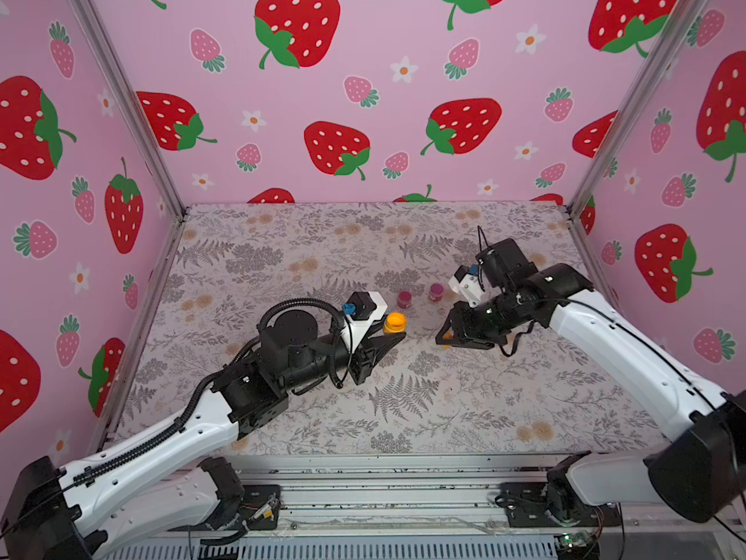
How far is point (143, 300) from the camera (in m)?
1.089
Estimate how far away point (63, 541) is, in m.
0.386
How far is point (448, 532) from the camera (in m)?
0.732
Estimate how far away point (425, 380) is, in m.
0.905
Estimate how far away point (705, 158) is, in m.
0.804
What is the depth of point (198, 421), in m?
0.498
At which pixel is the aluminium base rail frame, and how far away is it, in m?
(443, 512), 0.755 m
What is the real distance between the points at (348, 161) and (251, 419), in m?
0.778
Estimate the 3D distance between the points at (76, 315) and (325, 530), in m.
0.623
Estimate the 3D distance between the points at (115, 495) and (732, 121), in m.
1.096
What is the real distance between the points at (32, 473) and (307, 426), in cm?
50.2
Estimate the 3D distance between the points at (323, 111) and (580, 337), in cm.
77.5
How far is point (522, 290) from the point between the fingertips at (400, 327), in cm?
19.7
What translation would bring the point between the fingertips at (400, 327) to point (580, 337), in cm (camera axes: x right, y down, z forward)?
21.0, -1.5, -14.6
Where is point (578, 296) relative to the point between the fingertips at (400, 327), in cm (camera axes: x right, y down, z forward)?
21.6, -6.4, -12.9
